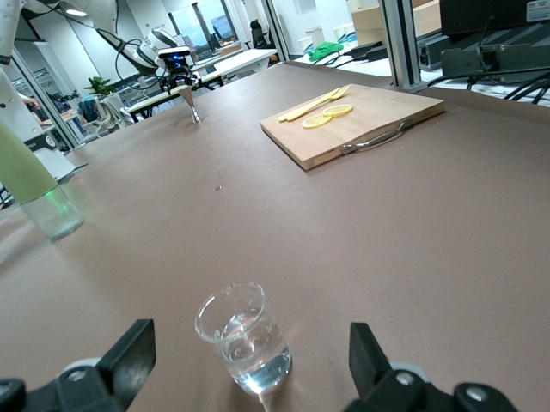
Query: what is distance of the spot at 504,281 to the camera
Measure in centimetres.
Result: 22.3 centimetres.
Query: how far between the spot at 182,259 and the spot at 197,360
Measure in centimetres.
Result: 15.7 centimetres.
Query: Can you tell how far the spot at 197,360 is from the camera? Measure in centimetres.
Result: 25.8 centimetres.
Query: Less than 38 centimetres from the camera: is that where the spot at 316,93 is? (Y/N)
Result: N.
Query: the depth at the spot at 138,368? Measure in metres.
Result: 0.132 metres.
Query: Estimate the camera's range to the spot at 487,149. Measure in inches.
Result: 14.6 inches.
